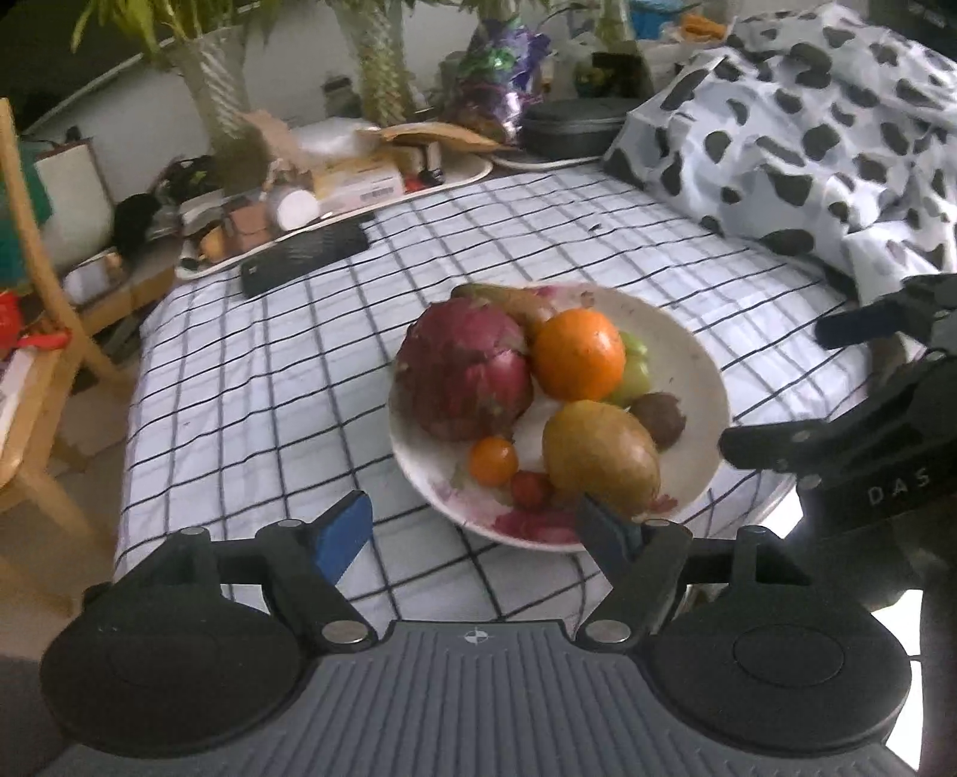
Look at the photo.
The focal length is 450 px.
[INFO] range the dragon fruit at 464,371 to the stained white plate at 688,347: 154 mm
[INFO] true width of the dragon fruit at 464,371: 70 mm
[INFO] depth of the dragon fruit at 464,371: 212 mm
